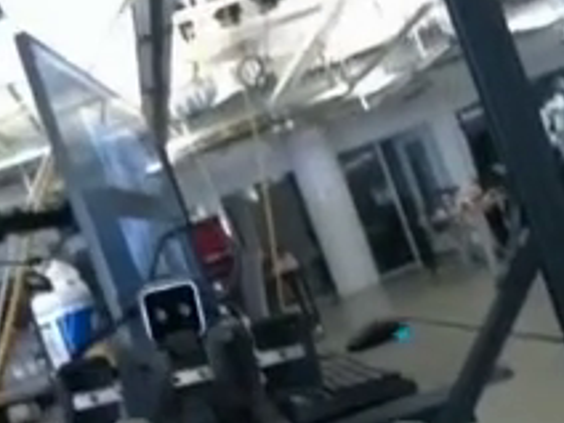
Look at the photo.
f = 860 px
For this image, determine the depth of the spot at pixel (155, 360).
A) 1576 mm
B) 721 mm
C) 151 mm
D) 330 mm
B
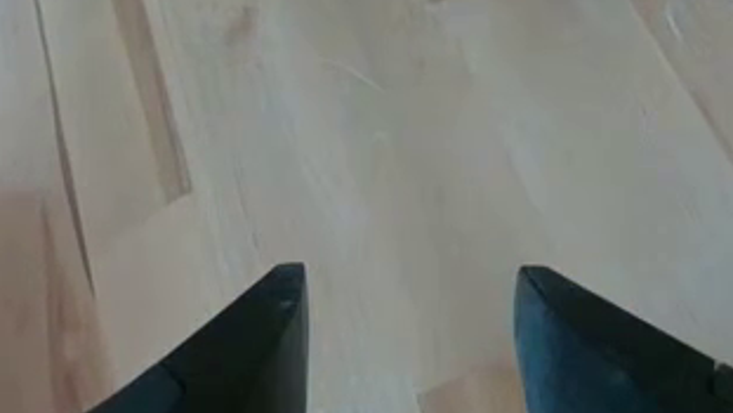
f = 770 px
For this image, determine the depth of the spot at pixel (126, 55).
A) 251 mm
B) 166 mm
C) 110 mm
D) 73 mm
A
